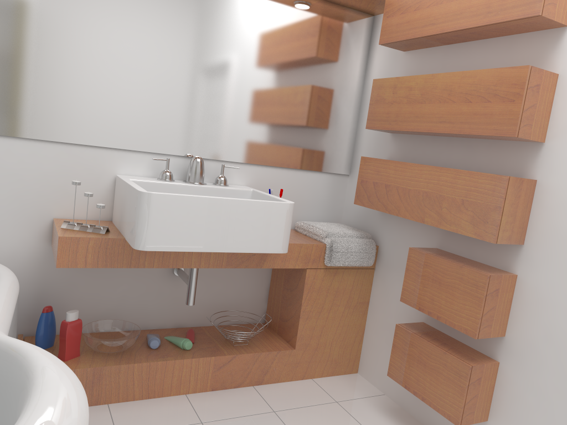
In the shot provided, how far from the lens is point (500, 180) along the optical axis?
5.73 feet

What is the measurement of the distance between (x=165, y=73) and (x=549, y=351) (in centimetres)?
193

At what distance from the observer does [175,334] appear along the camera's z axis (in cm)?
242

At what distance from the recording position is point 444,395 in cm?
191

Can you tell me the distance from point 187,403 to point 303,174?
4.24ft

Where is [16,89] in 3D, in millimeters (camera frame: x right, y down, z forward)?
(-1082, -499, 1988)

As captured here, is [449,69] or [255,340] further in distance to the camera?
[255,340]

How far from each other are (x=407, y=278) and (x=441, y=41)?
1.06m

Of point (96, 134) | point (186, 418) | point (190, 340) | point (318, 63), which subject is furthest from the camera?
point (318, 63)

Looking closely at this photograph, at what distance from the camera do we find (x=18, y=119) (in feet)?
6.60

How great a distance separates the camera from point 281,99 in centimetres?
254

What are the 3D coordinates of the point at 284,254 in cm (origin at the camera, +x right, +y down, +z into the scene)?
(0, 20, 231)

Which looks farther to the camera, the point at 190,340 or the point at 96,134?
the point at 190,340

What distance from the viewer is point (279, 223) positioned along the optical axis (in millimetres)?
2046

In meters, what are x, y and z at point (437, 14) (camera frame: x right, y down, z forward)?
(0.65, -0.84, 2.07)

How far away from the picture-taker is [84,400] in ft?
3.11

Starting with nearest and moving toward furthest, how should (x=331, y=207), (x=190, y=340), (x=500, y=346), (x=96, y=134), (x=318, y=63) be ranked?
(x=500, y=346) → (x=96, y=134) → (x=190, y=340) → (x=318, y=63) → (x=331, y=207)

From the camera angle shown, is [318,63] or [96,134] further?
[318,63]

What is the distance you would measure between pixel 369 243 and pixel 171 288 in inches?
40.1

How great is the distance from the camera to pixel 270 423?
206 cm

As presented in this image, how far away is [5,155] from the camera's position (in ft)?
6.63

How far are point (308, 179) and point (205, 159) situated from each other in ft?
1.98

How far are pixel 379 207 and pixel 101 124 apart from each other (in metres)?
1.32
